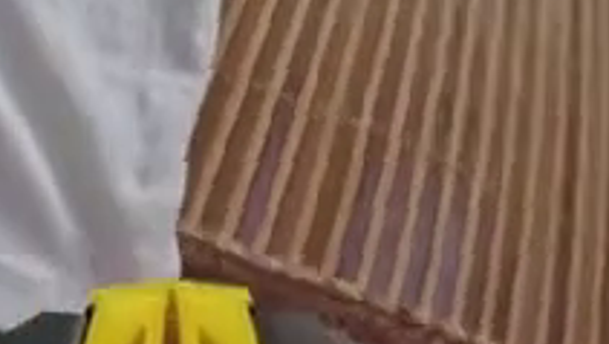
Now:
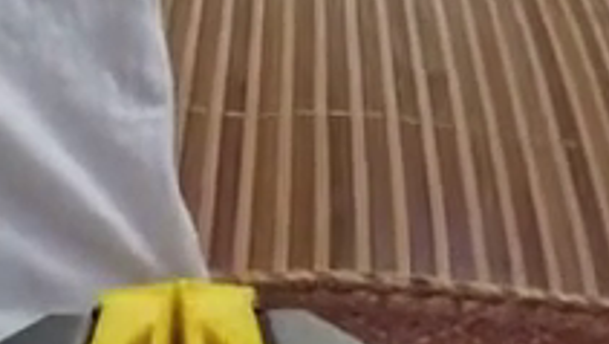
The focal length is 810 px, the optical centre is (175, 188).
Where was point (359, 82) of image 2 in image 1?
[397, 97]
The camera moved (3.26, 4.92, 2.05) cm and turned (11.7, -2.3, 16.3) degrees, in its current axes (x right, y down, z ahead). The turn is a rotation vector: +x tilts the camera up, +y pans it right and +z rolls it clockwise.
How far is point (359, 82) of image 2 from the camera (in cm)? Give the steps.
Match in image 1: (397, 97)
Lens distortion: small
With the camera's turn undone = (397, 97) rotated by (-11.7, 2.3, -16.3) degrees = (418, 197)
Disparity in y = 197 − 82 = 115 px
Pixels from centre = 197 − 188 = 9 px
Depth = (focal length × move down − pixels from centre × move ahead) / disparity = (810 × 4.92 − 9 × 2.05) / 115 = (3985.2 − 18.45) / 115 = 3966.75 / 115 = 34.5 cm
